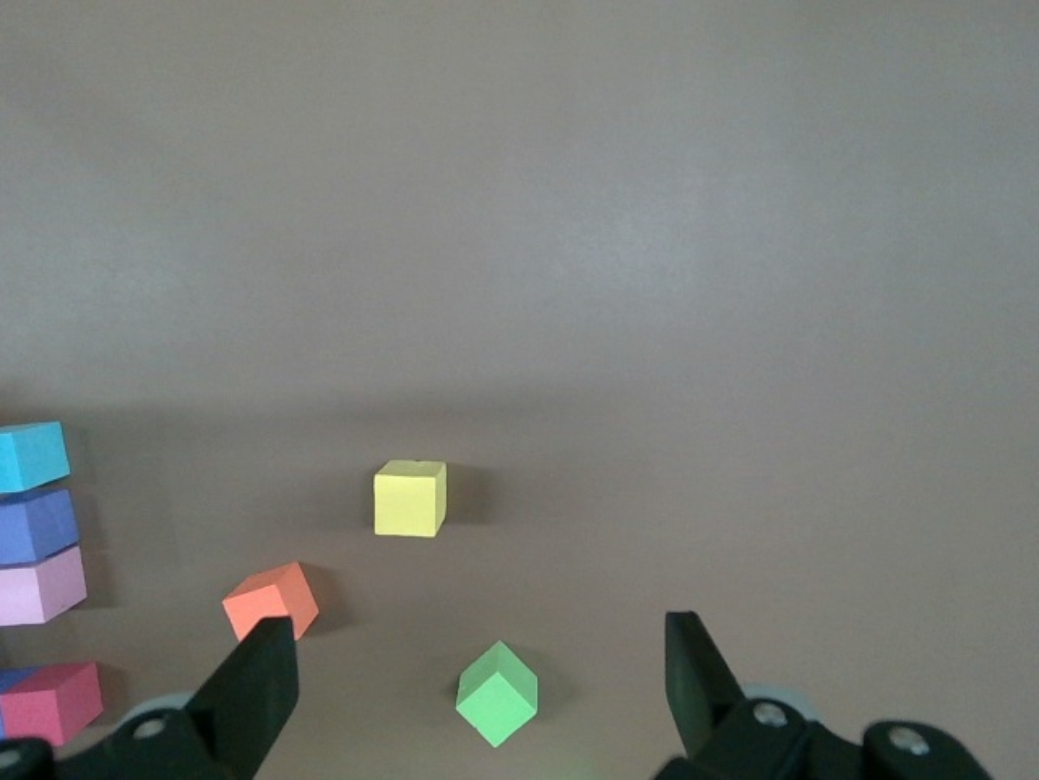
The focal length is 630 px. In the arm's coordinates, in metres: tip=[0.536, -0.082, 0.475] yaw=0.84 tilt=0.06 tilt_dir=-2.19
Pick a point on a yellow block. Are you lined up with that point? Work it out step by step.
Yellow block: pixel (409, 486)
Going straight down, the gripper lands at: (538, 393)
Offset right in the image ≈ -0.120 m
Offset up in the image ≈ -0.081 m
Image right, in the arm's axes = (cos(yaw), sin(yaw)) = (cos(0.84), sin(0.84)) = (0.667, 0.745)
Image up, in the arm's axes = (-sin(yaw), cos(yaw)) = (-0.745, 0.667)
Move = offset right × image right + offset up × image up = -0.120 × (0.667, 0.745) + (-0.081) × (-0.745, 0.667) = (-0.020, -0.143) m
New position = tip + move = (0.536, -0.082) + (-0.020, -0.143) = (0.516, -0.225) m
Distance to move = √((-0.020)² + (-0.143)²) = 0.144 m
Lined up (within 0.02 m)? 0.144 ≥ 0.02, so no
